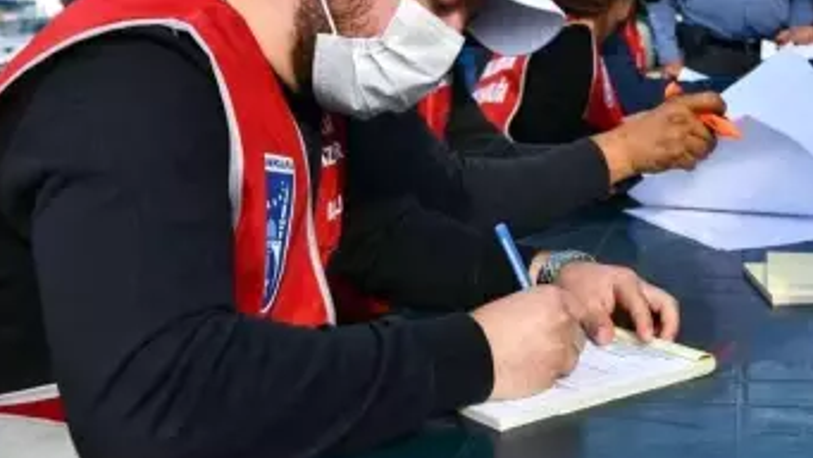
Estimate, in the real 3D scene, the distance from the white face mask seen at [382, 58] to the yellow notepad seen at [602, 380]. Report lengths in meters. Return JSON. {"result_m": 0.38}
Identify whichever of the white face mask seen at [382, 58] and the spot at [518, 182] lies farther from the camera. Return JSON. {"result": "spot at [518, 182]"}
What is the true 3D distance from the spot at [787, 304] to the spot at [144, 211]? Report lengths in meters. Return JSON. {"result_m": 0.65}
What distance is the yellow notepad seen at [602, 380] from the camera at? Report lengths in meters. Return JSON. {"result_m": 1.43}
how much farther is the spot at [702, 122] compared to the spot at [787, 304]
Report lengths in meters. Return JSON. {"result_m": 0.54}
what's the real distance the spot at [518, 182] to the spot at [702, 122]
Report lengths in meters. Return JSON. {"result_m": 0.26}
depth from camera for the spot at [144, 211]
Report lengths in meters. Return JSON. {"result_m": 1.29}
